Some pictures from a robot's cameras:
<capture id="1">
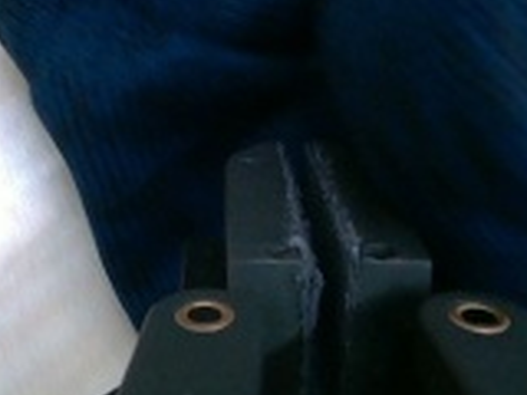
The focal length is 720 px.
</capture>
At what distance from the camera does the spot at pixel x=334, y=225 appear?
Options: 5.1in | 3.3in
3.3in
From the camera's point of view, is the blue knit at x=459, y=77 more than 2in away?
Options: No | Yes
Yes
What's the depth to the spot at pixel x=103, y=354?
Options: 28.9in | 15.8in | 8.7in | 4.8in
4.8in
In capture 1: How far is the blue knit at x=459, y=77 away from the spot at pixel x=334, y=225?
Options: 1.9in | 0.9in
0.9in
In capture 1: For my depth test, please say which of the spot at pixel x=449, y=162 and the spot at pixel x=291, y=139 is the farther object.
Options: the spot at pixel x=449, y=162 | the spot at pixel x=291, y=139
the spot at pixel x=291, y=139
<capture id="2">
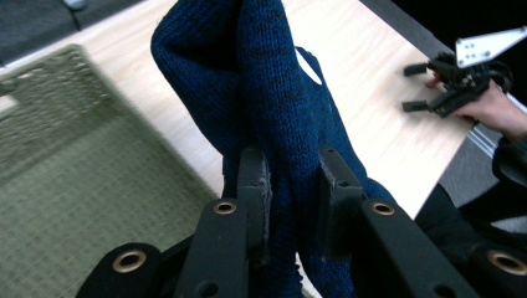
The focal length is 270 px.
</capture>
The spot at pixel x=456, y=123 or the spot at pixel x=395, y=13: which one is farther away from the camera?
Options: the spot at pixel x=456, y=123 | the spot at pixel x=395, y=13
the spot at pixel x=395, y=13
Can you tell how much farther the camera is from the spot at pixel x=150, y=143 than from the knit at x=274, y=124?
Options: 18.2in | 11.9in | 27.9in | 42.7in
11.9in
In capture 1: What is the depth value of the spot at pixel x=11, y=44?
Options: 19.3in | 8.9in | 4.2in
4.2in
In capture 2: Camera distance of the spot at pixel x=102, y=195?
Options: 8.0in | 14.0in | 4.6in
14.0in
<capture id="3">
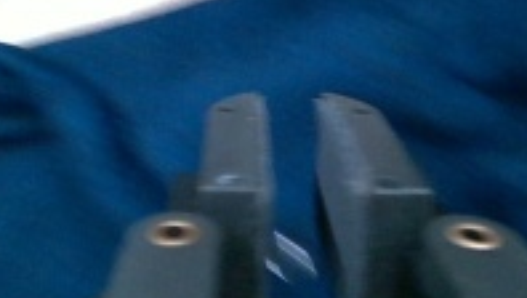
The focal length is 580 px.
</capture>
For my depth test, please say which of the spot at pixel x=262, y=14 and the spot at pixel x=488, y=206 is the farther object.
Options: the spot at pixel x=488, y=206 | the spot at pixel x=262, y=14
the spot at pixel x=262, y=14
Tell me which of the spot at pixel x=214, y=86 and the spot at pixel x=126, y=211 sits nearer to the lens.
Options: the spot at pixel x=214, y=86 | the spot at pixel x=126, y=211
the spot at pixel x=126, y=211
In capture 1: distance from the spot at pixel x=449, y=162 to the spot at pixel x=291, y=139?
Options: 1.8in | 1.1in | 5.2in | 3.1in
1.1in
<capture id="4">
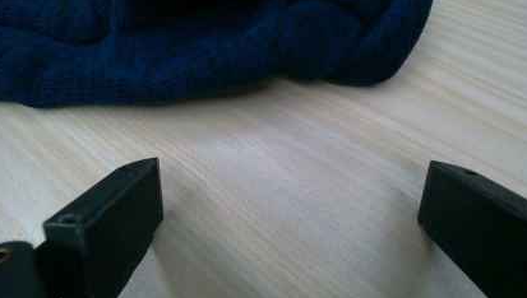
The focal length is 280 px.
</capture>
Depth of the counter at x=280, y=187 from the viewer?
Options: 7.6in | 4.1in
4.1in
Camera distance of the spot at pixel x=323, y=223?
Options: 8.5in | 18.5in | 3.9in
3.9in
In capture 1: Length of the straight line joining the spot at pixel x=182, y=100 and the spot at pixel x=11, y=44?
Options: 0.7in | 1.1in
1.1in
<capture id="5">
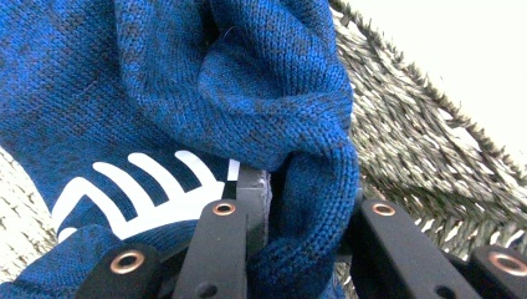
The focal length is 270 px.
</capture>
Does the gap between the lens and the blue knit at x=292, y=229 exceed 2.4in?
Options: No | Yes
Yes
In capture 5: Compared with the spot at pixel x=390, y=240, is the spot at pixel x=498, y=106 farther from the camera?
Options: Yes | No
Yes
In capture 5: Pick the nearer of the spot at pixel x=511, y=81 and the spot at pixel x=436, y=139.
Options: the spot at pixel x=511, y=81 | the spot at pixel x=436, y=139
the spot at pixel x=436, y=139
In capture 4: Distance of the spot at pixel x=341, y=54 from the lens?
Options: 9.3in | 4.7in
4.7in
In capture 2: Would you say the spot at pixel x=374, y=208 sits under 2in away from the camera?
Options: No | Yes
No
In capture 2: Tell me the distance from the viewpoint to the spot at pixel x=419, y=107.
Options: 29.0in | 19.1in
19.1in
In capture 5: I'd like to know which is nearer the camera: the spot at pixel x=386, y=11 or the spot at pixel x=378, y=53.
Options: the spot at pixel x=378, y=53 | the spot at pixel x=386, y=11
the spot at pixel x=378, y=53
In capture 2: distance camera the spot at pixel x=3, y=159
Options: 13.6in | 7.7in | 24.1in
13.6in
